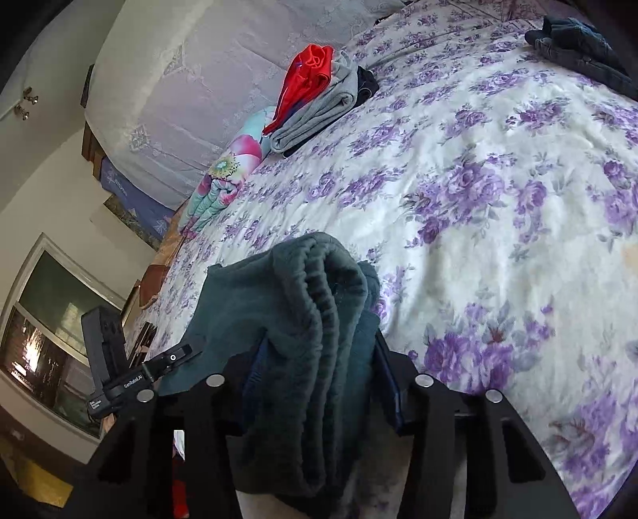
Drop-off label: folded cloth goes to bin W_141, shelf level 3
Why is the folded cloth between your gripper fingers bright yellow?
It isn't yellow; the cloth between my fingers is dark green.
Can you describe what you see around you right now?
I'm over a bed with a white sheet covered in purple flowers, and a folded dark green cloth is between my black gripper fingers. Further back there is a stack of folded fabric in red, grey and black, with a colourful floral bundle beside it, and some dark blue folded cloth lies at the upper right. The view is tilted, with pale walls and a window or glass-paned opening on the left.
i need the depth for pixel (x=443, y=385)
A rough figure will do.
~7cm.
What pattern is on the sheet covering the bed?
Purple flowers on white
What's the depth of the point near (x=311, y=303) in this frame? A rough figure will do.
~10cm.
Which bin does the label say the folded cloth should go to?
Bin W_141
Does the gap between the lens and pixel (x=350, y=203) exceed 8cm? Yes or no?
Yes.
